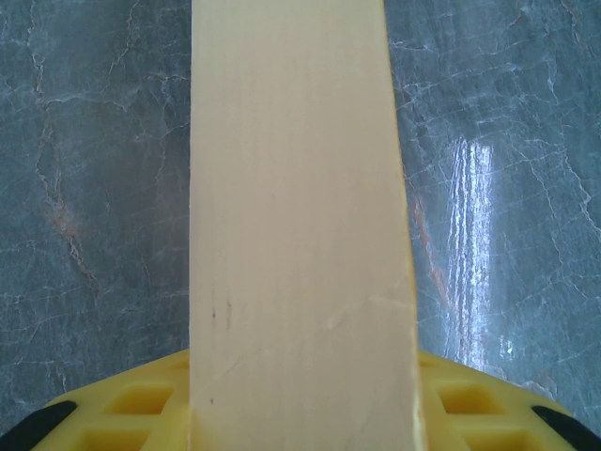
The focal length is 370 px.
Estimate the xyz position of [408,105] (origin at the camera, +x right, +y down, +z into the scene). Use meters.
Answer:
(0.057, -0.061, 0.187)

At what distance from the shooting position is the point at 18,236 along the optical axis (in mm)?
171

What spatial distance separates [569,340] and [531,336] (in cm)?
1.8

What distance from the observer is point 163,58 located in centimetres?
18.6

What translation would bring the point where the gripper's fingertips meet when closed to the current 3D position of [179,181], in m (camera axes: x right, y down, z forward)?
(-0.057, -0.056, 0.084)

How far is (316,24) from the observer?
7.4 centimetres

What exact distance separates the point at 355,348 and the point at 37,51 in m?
0.217

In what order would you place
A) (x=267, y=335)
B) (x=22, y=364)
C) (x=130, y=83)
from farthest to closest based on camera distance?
1. (x=130, y=83)
2. (x=22, y=364)
3. (x=267, y=335)

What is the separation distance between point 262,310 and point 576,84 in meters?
0.218

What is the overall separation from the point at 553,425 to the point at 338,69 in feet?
0.234

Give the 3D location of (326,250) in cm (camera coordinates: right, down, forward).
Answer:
(0.5, 0.4, 6.5)

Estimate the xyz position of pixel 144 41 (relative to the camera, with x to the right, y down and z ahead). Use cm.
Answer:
(-7.8, -9.4, 18.8)

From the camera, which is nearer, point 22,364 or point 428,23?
point 22,364

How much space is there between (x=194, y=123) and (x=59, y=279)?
0.463 feet

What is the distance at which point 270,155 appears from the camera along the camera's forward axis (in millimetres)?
68

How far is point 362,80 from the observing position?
0.238ft

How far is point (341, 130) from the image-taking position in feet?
0.230

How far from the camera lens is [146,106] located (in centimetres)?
18.3

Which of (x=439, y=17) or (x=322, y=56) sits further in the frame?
(x=439, y=17)

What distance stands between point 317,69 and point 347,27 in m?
0.012

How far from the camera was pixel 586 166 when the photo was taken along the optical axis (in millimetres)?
184

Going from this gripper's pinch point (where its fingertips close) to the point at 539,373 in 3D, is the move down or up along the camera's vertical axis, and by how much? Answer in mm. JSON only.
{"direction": "down", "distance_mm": 33}

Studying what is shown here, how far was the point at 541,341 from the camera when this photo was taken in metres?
0.171

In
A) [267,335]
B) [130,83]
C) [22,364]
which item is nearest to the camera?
[267,335]

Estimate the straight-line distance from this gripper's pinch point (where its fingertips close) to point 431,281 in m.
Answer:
0.102

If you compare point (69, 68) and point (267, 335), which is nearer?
point (267, 335)

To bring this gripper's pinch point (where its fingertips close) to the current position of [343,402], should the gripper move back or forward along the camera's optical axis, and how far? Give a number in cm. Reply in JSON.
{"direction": "back", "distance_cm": 3.5}
